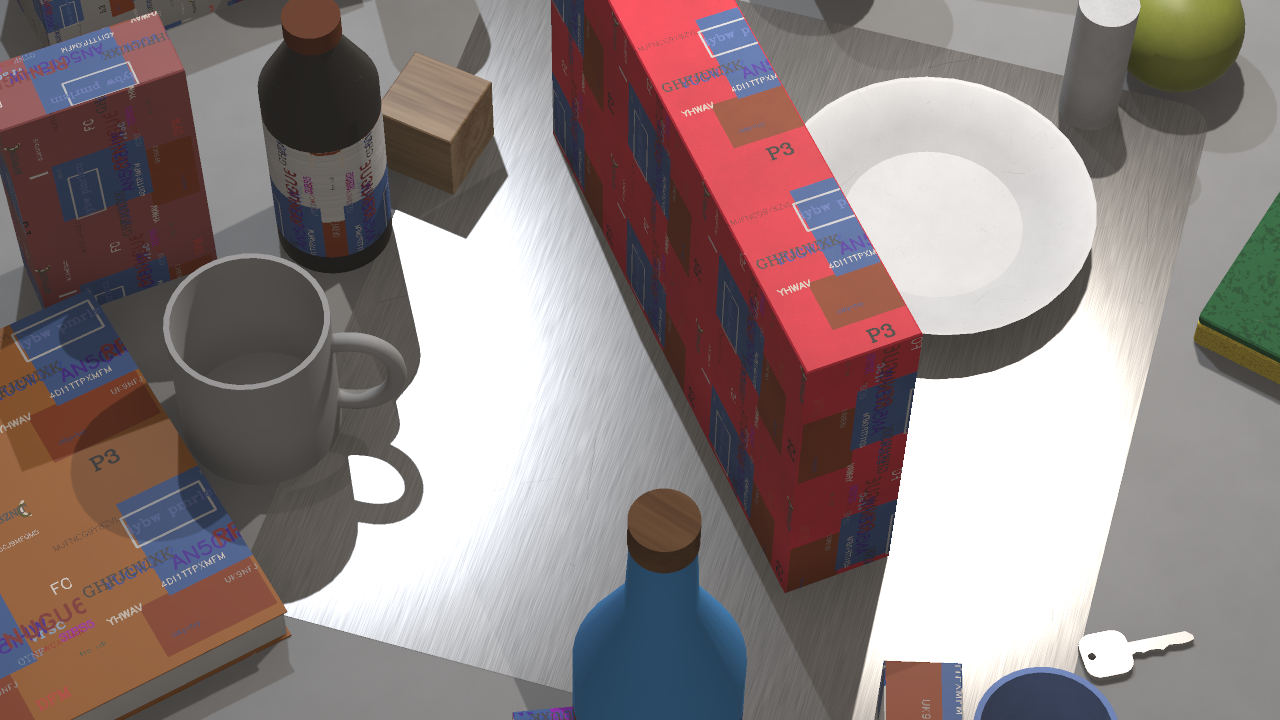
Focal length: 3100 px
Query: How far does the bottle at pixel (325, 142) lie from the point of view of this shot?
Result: By my estimate, the bottle at pixel (325, 142) is 1.59 meters from the camera.
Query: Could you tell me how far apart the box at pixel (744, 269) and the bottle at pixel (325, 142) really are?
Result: Taking depth into account, the box at pixel (744, 269) and the bottle at pixel (325, 142) are 0.26 meters apart.
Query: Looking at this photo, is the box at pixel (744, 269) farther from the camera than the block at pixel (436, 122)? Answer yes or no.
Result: No.
